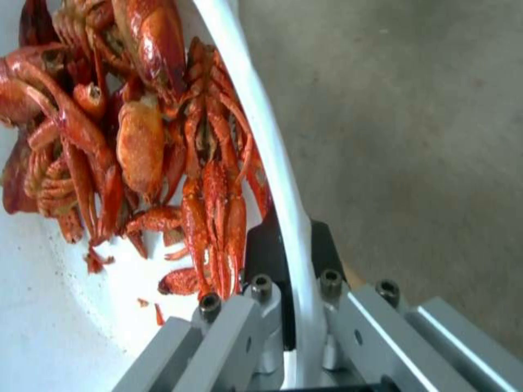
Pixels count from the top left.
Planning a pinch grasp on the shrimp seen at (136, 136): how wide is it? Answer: Just about 22 mm.
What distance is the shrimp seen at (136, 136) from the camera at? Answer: Maybe 131 mm.
